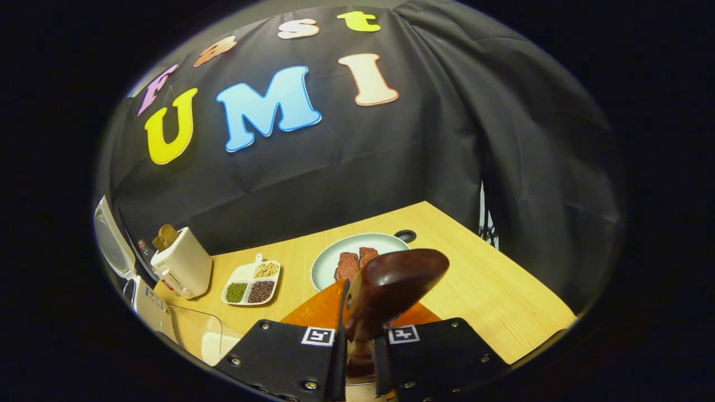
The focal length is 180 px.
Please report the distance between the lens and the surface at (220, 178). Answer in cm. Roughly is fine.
It's roughly 47 cm from the lens.

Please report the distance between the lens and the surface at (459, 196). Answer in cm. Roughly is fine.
It's roughly 63 cm from the lens.

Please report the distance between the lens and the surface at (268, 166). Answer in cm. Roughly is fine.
It's roughly 52 cm from the lens.

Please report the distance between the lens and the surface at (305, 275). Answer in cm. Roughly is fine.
It's roughly 34 cm from the lens.

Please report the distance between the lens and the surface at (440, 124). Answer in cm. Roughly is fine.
It's roughly 56 cm from the lens.

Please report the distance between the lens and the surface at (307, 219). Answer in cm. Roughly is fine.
It's roughly 60 cm from the lens.

